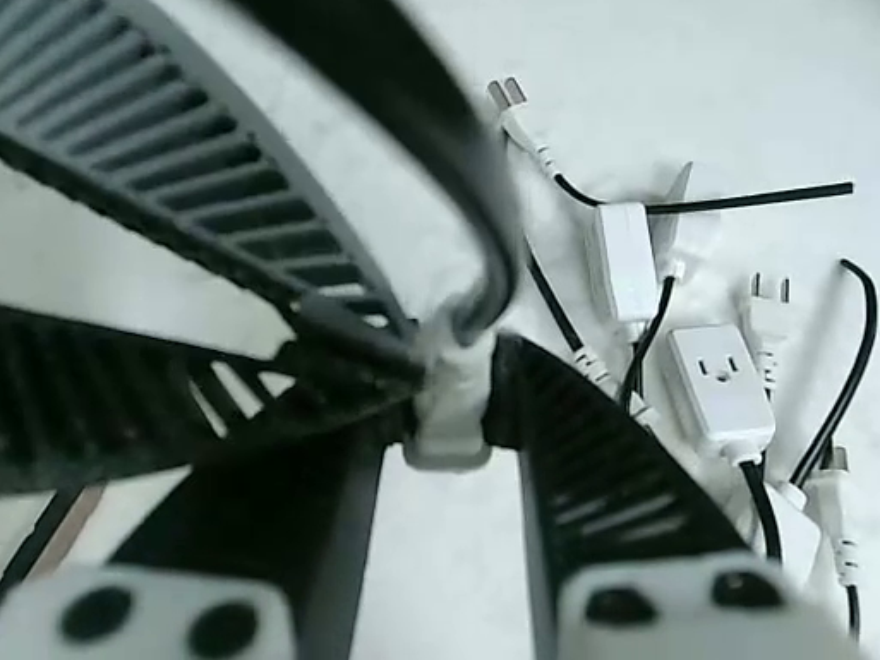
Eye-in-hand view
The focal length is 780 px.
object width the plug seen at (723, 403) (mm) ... 31
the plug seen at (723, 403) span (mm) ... 52
